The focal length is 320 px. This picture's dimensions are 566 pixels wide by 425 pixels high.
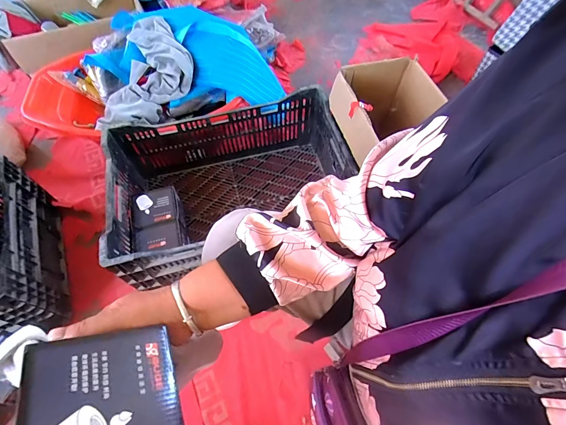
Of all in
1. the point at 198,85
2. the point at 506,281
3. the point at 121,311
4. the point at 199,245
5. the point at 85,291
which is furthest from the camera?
the point at 198,85

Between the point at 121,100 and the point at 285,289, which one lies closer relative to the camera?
the point at 285,289

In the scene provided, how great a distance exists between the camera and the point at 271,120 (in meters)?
0.967

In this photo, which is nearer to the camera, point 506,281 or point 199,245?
point 506,281

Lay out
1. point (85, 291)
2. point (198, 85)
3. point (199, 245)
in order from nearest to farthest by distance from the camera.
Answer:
point (199, 245) < point (85, 291) < point (198, 85)

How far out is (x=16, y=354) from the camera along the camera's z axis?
11.97 inches

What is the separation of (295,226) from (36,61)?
133.5 centimetres

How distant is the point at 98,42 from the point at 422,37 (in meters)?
1.212

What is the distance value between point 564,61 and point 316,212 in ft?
0.751

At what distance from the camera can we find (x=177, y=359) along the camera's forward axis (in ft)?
1.136

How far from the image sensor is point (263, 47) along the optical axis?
134.2cm

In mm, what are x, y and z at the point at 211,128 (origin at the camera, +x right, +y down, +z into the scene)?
(-208, -245, 931)

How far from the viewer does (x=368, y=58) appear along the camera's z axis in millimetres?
1384

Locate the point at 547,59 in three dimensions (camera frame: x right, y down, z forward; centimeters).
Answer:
(13.6, -7.9, 16.5)

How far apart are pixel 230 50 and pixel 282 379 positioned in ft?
3.103

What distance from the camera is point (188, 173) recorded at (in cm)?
104.2

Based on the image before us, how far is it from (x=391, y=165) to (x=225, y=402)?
69.7cm

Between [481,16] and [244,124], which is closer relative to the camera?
[244,124]

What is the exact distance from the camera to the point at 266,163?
3.477ft

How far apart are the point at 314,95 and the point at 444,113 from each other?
0.729 meters

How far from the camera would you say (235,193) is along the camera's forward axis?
1.002m

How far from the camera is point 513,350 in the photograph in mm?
189

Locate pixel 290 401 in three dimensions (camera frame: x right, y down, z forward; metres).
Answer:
(0.017, 0.425, 0.721)
